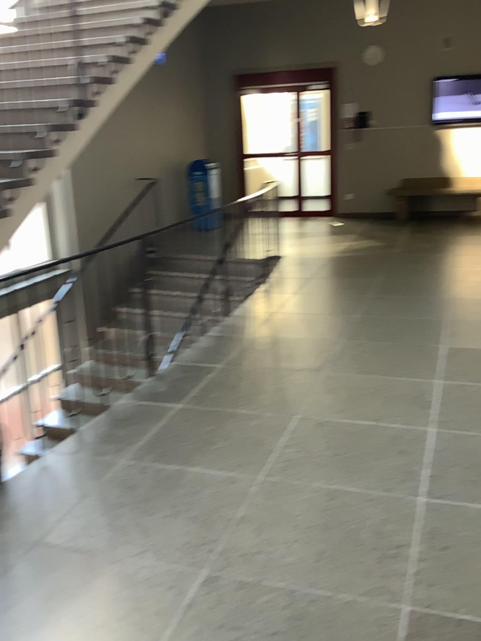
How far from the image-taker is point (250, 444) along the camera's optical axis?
133 inches

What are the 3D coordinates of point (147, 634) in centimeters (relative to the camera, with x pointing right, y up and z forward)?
(-29, -97, 216)

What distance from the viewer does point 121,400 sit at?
3.95 metres

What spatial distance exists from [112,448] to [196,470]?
0.50 m

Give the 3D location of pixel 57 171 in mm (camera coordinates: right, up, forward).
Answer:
(-1258, 1023, 4677)

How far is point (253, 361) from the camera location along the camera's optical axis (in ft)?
14.9

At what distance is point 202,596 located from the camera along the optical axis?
2.32m

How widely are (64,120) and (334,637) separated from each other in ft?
12.5

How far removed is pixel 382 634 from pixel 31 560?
1276 mm

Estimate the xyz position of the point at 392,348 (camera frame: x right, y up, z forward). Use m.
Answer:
(1.04, -0.19, 4.68)

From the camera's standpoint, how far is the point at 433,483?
294cm

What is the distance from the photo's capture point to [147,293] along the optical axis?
4.69 metres

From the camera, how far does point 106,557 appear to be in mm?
2553

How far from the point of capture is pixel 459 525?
8.63 feet

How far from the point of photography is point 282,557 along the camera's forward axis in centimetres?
250

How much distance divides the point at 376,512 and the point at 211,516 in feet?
2.15
